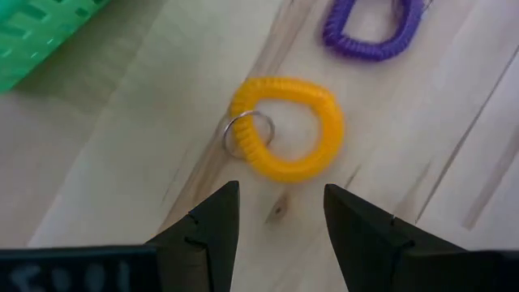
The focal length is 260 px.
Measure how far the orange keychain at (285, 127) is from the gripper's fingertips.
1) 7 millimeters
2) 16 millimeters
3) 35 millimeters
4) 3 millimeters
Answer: 3
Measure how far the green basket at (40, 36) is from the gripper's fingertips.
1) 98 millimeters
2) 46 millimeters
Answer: 1
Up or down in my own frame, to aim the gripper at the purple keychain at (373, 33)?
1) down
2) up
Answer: 2
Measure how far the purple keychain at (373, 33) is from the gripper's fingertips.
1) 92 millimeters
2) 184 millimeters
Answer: 1
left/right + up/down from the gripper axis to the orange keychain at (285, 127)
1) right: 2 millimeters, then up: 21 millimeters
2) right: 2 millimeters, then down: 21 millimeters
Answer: 1
